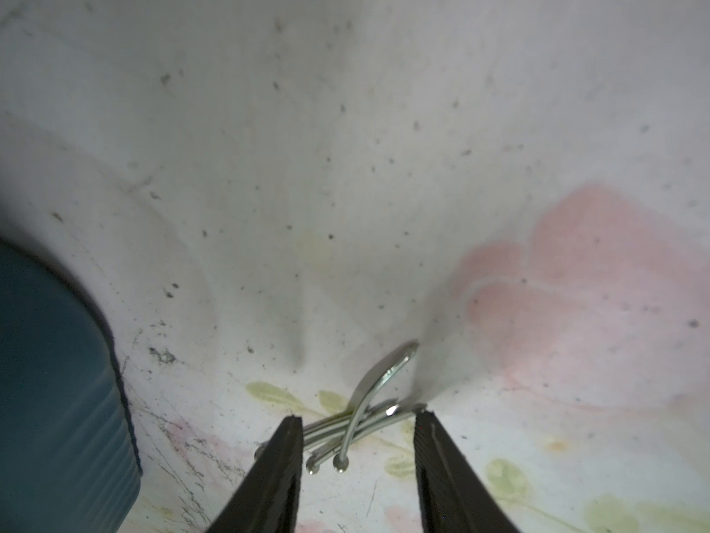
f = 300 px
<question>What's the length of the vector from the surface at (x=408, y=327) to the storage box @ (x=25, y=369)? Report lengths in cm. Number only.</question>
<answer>12.4</answer>
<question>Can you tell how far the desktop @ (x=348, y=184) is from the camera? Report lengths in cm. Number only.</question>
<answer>7.1</answer>
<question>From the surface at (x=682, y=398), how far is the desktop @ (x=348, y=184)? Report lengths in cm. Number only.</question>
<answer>10.0</answer>
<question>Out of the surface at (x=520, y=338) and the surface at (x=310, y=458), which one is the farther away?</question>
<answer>surface at (x=310, y=458)</answer>
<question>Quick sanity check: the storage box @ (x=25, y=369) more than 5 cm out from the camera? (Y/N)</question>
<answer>Y</answer>
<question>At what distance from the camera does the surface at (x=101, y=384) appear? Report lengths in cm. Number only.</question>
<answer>13.1</answer>
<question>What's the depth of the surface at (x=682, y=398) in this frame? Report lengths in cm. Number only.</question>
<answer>7.8</answer>
